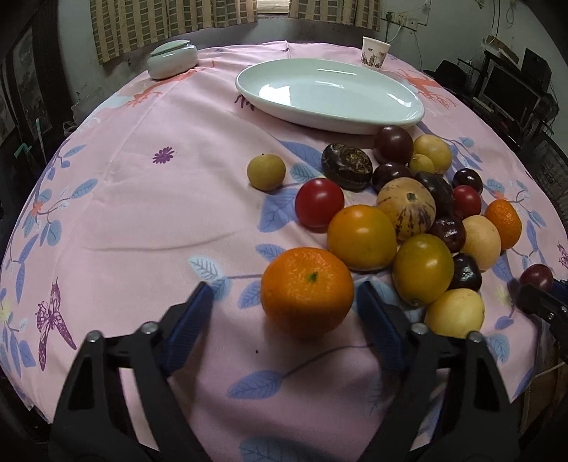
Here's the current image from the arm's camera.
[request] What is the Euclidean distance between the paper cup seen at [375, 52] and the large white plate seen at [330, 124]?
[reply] Approximately 0.407 meters.
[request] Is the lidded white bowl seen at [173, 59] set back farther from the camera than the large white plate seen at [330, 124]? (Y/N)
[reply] Y.
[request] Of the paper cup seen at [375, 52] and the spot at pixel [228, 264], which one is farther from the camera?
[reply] The paper cup seen at [375, 52].
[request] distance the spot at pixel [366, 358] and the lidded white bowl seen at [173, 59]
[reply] Approximately 0.608 meters.
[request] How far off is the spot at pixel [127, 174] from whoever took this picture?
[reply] Approximately 0.177 meters.
